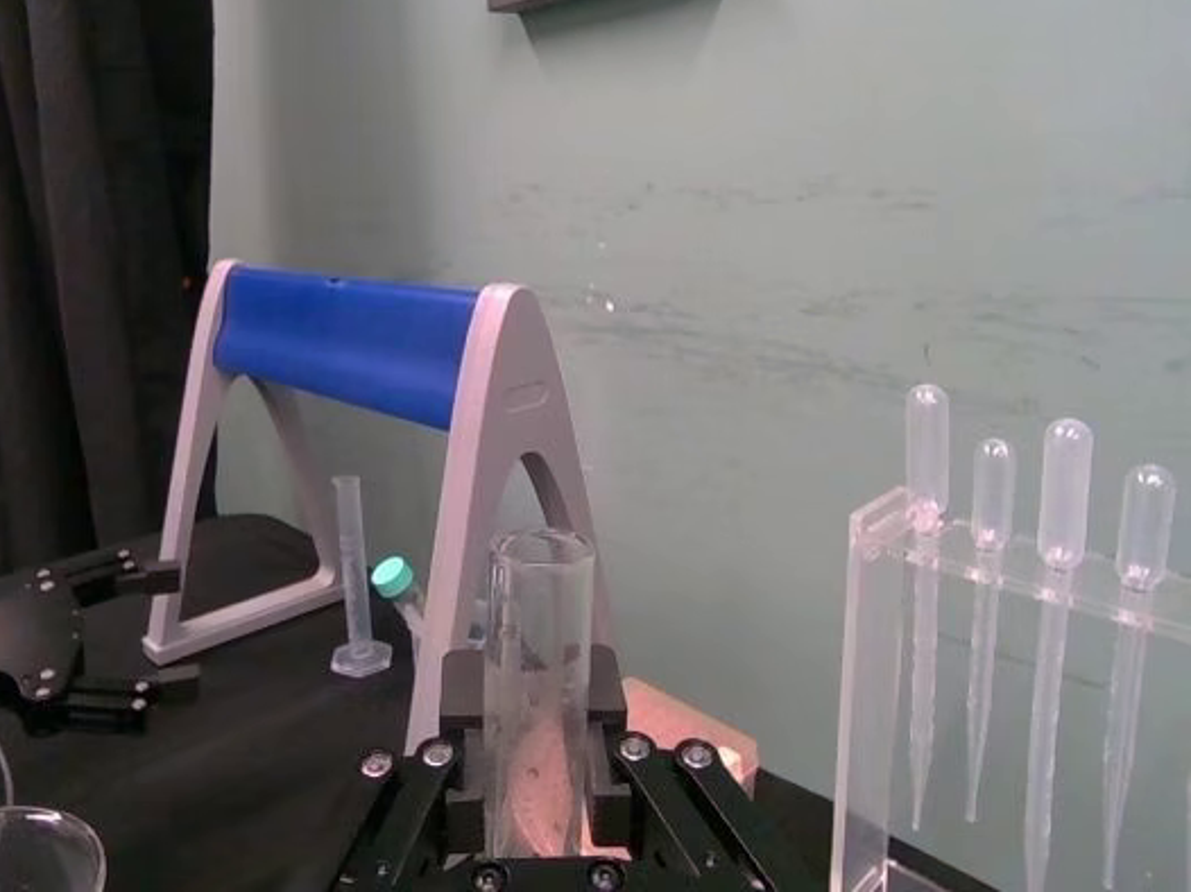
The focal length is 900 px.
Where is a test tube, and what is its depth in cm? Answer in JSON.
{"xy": [363, 655], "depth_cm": 60.8}
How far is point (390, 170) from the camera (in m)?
1.088
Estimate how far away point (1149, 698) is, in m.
0.534
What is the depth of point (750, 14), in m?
0.697
